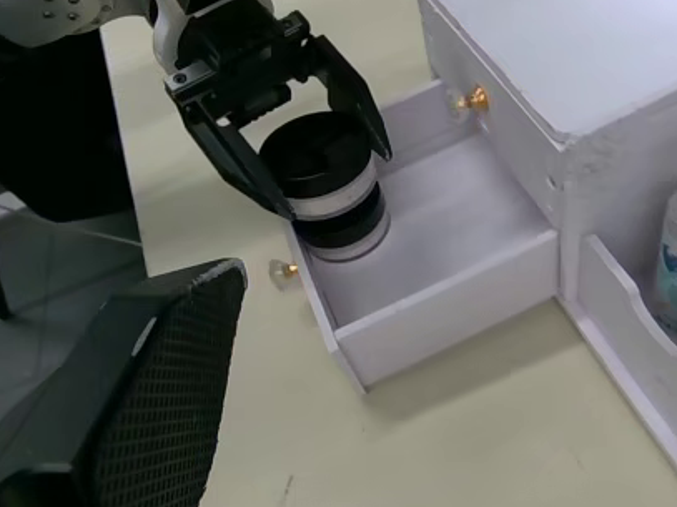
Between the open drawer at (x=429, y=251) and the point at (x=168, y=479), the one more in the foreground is the point at (x=168, y=479).
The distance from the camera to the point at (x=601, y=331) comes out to 11.9 inches.
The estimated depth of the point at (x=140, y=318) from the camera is 2.9 inches.
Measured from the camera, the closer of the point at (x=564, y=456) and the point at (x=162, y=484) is the point at (x=162, y=484).
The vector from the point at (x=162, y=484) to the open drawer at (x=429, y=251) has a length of 12.1 inches.
